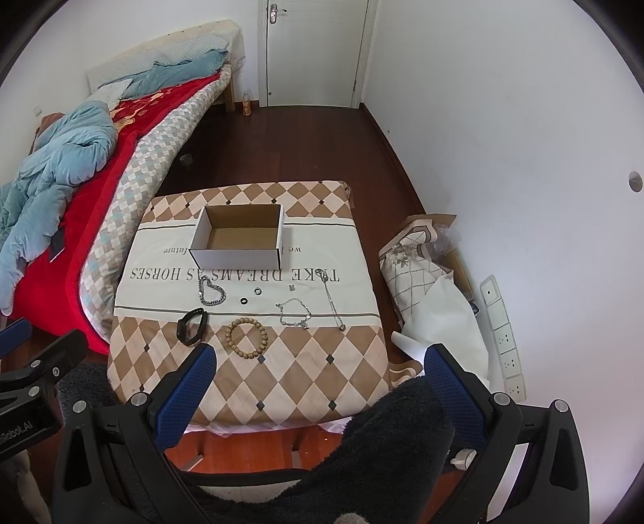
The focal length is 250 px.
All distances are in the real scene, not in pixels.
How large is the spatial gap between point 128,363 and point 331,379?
16.00 inches

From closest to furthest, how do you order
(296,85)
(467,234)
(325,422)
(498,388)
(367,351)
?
(325,422)
(367,351)
(498,388)
(467,234)
(296,85)

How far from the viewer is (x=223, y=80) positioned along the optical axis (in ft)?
4.117

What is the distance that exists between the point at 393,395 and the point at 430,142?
1173 millimetres

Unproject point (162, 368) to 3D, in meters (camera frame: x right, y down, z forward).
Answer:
(-0.298, 0.177, 0.373)

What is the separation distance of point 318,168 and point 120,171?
109.8 centimetres

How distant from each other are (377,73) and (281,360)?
7.040 feet

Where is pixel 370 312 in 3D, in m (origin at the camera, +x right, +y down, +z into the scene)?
(0.098, 0.075, 0.474)

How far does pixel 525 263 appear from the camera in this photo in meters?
0.561

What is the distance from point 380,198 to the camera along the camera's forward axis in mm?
1321

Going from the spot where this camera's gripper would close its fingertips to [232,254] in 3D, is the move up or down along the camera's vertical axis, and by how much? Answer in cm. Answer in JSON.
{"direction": "up", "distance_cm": 7.3}

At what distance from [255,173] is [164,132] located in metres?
0.636

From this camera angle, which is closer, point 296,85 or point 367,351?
point 367,351

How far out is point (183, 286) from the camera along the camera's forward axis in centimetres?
46.5

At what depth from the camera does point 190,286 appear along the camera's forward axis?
46.6 cm

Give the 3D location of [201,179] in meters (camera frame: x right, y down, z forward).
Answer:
(-0.722, -0.568, 1.299)

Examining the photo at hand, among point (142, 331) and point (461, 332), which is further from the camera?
point (461, 332)

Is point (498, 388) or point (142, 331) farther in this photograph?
point (498, 388)

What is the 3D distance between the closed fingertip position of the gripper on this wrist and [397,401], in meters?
0.279

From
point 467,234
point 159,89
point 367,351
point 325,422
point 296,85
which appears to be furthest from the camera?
point 296,85

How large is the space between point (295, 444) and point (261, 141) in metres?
1.770

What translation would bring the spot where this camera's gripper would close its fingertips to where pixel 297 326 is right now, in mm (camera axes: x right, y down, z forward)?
(-44, 60, 318)

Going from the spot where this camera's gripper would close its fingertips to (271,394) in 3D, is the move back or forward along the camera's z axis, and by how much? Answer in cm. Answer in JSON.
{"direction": "forward", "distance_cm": 25.0}

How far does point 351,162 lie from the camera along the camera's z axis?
147.9 cm

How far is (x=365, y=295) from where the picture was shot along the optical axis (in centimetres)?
49.3

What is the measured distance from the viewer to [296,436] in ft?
2.275

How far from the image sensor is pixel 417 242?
0.838m
